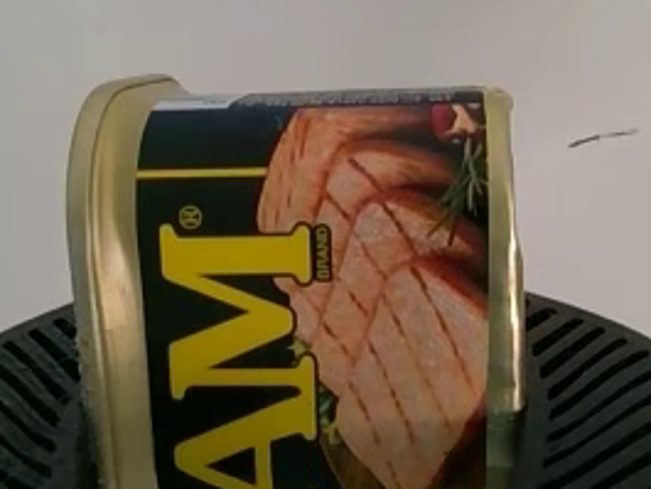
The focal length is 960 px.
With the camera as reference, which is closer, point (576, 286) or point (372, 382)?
point (372, 382)

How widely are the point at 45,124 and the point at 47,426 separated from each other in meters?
0.240

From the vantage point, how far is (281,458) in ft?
0.346

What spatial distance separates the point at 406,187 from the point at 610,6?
24.8 cm

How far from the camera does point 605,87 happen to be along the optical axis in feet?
1.045

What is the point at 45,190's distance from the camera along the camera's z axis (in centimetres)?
32.5

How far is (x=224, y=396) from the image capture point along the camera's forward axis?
0.345 feet

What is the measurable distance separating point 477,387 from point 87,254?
0.146ft

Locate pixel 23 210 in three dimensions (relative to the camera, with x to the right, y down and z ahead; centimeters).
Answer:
(-10.0, -1.1, 32.5)

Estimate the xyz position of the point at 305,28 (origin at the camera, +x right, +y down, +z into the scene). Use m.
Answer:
(-0.006, -0.072, 0.327)

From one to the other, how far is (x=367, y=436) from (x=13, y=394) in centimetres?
4.0

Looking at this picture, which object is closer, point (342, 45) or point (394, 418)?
point (394, 418)

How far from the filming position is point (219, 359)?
10.5 centimetres

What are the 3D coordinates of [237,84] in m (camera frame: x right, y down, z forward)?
(-0.029, -0.053, 0.326)

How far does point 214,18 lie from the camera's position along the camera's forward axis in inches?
12.97

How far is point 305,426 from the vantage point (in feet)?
0.344

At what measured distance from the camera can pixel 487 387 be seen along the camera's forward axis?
0.336 feet

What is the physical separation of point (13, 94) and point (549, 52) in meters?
0.180

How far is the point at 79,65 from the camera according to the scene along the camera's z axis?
33.0 centimetres
